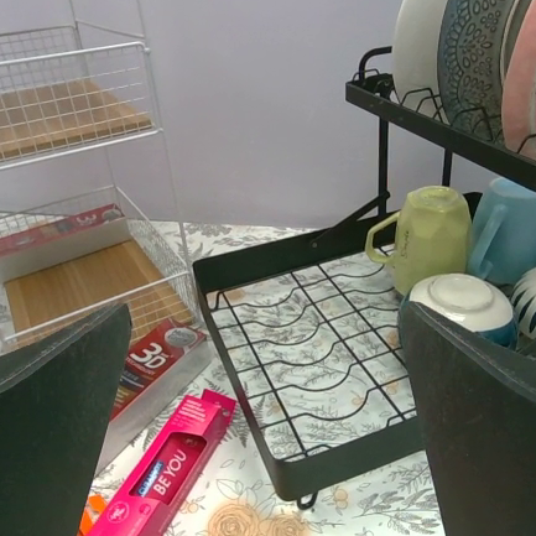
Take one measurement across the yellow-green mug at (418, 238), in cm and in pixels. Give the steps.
Physical span ~ 12.8 cm
Edges: (369, 258), (471, 219)
Span in the image = sqrt((471 - 369)**2 + (258 - 219)**2) = 109 px
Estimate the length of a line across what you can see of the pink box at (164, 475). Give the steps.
Physical span ~ 4.6 cm
Edges: (141, 459), (187, 492)
Span in the image = sqrt((187 - 141)**2 + (492 - 459)**2) = 57 px
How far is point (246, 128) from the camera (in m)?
0.720
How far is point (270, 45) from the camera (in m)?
0.649
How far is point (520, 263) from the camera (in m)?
0.551
